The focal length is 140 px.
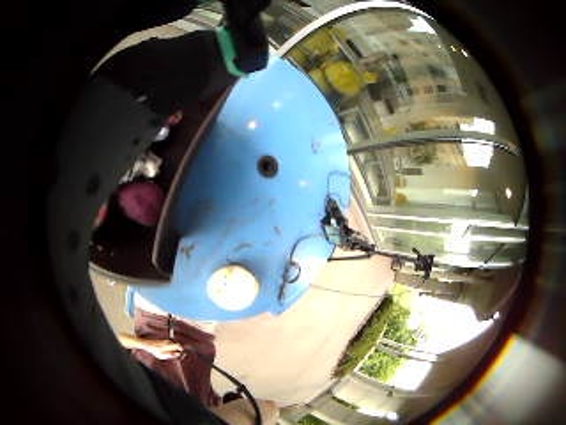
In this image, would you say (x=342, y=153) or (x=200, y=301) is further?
(x=342, y=153)

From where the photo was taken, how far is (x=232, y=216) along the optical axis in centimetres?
35.0

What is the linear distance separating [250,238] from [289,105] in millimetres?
486

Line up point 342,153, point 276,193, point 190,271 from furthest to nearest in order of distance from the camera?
point 342,153, point 276,193, point 190,271

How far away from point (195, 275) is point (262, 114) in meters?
0.51

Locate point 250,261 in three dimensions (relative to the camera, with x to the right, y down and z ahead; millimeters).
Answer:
(-113, 172, 386)

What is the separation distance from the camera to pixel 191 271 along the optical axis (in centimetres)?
28.5

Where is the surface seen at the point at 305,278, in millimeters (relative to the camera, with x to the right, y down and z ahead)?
(74, 319, 535)

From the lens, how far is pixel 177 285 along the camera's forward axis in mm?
257

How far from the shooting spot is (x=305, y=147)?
495 mm

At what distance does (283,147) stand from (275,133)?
0.181 feet

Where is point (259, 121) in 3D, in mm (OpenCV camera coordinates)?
(-88, -255, 376)

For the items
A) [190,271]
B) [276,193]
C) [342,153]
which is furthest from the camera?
[342,153]

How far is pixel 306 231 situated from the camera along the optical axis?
52.2cm

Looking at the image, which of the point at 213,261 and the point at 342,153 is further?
the point at 342,153

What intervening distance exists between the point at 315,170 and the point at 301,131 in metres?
0.16

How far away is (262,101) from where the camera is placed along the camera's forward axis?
1.235ft

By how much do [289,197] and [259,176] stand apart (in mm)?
127

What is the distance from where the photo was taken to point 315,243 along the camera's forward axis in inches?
22.13

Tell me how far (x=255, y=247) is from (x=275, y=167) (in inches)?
9.84

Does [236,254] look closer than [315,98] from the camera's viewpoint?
Yes

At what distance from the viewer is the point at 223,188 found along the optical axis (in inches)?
13.14

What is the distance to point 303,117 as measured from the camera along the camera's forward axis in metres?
0.48
